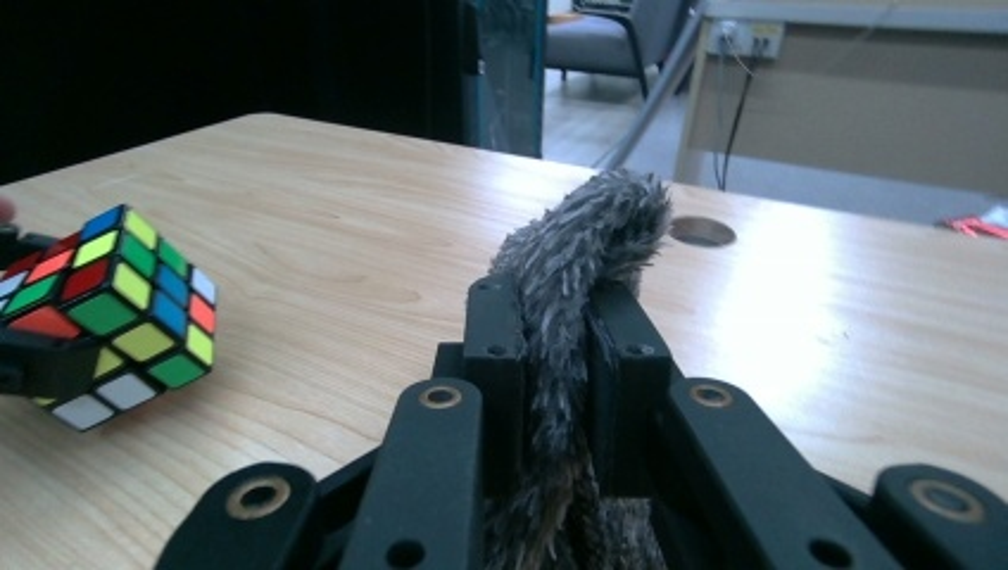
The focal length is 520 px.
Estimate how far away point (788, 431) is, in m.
0.220
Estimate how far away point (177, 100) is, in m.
1.168
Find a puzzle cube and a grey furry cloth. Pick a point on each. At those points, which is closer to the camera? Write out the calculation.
Puzzle cube: at (110, 288), depth ≈ 17.6 cm
Grey furry cloth: at (557, 528), depth ≈ 8.5 cm
Compare the depths: 8.5 < 17.6
Closer: grey furry cloth
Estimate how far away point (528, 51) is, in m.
1.854
